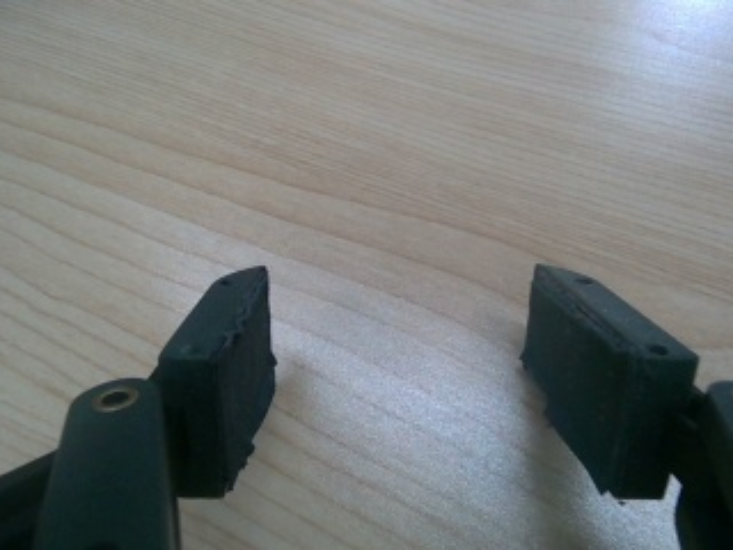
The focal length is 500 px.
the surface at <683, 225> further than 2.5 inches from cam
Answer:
yes
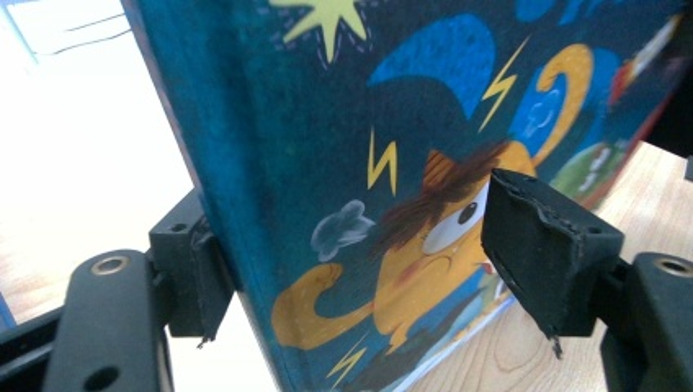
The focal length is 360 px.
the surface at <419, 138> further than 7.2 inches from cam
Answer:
no
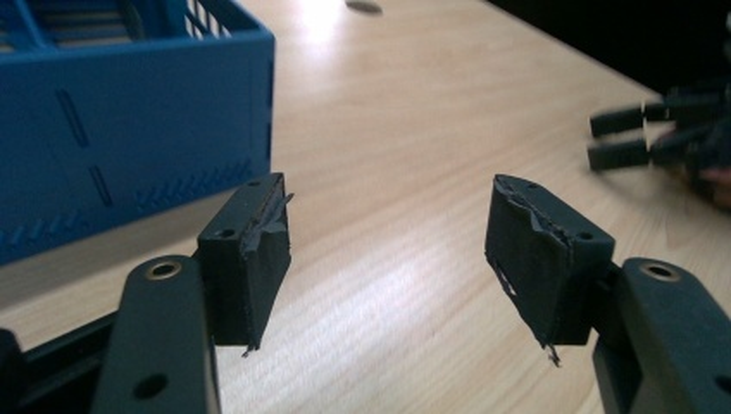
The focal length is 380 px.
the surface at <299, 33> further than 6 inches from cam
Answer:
yes
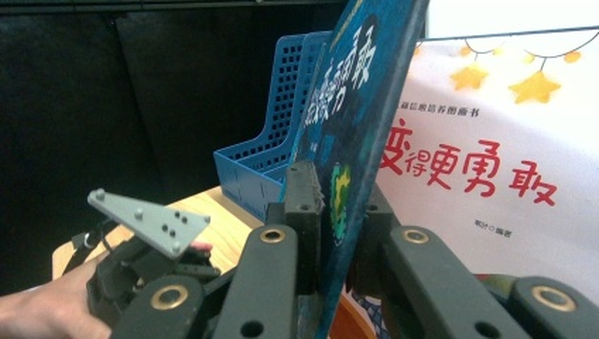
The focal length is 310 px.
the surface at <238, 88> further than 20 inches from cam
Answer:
yes
